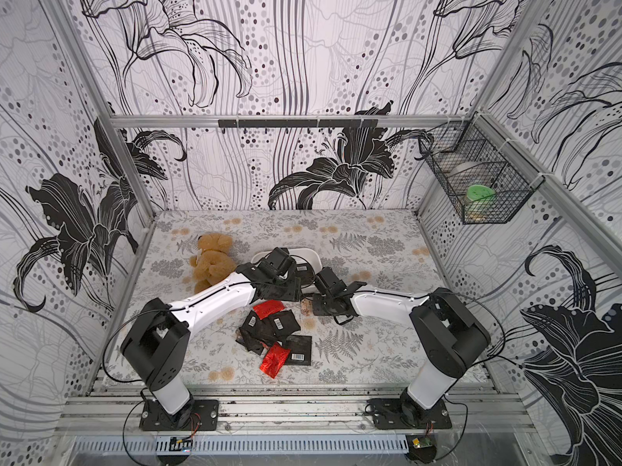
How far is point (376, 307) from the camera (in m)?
0.606
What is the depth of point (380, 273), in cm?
103.9
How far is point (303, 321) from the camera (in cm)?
92.5
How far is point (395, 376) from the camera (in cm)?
81.4
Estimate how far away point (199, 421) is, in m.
0.740
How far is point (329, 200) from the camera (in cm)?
123.4
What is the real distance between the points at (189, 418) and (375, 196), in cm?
104.1
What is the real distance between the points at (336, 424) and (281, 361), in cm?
20.6
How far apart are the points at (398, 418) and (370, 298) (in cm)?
37.5
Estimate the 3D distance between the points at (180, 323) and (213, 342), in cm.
47.0
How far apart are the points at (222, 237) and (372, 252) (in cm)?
57.6
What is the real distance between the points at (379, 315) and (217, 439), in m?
0.516
